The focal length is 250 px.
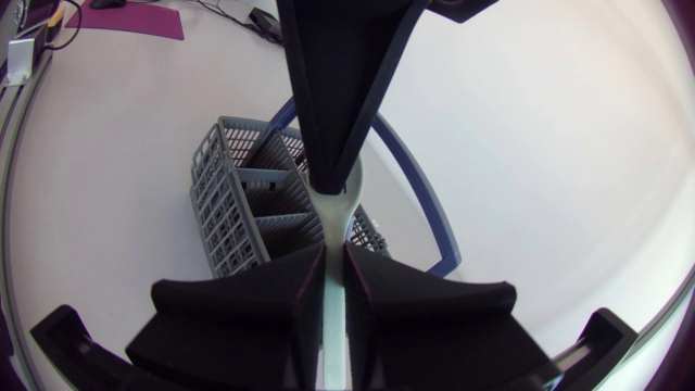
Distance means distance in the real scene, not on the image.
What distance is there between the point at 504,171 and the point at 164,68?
87.3cm

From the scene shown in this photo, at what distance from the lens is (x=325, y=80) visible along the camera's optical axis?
7.3 cm

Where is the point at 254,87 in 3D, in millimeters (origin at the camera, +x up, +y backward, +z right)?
(234, -548, -202)

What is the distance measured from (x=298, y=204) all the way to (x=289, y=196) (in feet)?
0.051

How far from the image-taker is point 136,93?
0.914ft

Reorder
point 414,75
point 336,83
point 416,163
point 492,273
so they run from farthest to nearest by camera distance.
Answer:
point 414,75 > point 492,273 > point 416,163 > point 336,83

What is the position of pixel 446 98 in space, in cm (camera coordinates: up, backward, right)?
(26.0, -67.4, 33.5)

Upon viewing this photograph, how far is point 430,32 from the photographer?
2.197 feet

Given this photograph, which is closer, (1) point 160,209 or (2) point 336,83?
(2) point 336,83

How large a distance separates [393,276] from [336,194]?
1.67 inches

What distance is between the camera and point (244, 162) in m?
0.290

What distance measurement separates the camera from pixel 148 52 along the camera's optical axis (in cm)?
34.2

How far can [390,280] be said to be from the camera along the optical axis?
0.061 metres

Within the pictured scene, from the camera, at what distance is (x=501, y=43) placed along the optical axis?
54.6 centimetres

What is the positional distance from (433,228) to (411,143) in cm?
64.0

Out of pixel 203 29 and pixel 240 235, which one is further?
pixel 203 29

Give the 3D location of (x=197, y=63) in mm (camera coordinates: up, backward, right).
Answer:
(268, -441, -314)

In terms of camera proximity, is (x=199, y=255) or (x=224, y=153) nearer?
(x=224, y=153)

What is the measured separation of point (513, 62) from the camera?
536 mm

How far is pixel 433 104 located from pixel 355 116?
72.1cm

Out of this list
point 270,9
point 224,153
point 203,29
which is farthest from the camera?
point 270,9

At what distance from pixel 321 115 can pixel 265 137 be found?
0.211 m

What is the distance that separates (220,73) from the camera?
0.484 m
